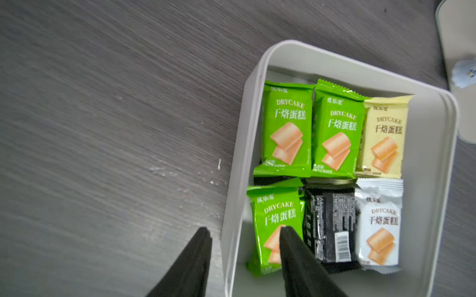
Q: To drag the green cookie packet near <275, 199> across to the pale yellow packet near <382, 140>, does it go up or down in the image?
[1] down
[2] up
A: [2]
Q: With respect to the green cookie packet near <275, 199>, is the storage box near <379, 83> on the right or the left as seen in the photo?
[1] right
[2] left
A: [1]
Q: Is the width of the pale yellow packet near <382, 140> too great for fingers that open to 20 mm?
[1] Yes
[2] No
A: [1]
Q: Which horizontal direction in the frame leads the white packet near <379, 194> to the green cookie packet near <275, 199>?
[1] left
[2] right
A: [1]
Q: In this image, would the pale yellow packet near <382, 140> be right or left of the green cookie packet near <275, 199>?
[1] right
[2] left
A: [1]
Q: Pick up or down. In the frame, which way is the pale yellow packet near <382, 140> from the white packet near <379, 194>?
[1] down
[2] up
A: [2]
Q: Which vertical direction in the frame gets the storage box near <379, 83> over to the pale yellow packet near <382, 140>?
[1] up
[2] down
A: [2]
